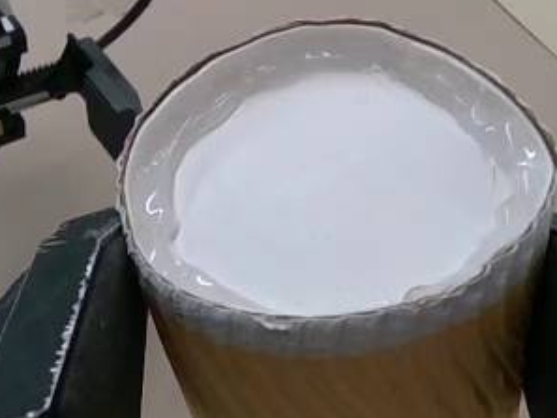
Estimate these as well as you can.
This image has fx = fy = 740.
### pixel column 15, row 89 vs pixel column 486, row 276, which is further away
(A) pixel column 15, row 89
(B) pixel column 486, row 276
A

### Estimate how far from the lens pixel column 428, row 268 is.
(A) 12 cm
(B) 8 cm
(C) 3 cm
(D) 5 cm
B

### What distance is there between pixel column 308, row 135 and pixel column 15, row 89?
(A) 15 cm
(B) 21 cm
B

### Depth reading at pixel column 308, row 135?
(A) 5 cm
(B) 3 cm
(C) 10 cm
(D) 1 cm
C

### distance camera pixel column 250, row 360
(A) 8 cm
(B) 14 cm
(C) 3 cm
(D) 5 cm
A

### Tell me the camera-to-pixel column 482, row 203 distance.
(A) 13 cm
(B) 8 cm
B

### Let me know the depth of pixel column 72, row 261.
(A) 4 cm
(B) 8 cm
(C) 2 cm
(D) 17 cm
B

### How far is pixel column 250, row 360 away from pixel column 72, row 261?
2 cm

